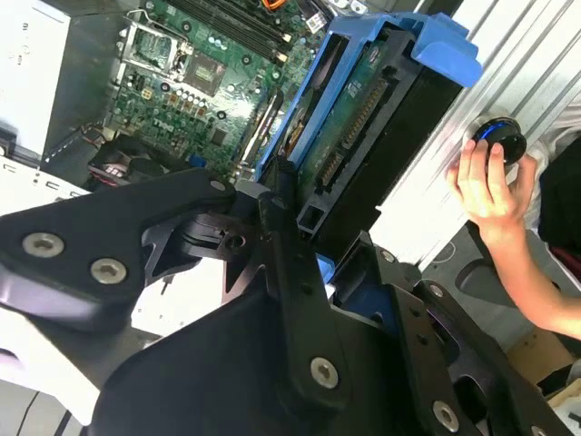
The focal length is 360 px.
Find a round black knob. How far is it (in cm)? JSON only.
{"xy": [498, 138], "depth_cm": 45.4}
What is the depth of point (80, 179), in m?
0.347
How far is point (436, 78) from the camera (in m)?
0.102
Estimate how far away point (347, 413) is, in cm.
6.5
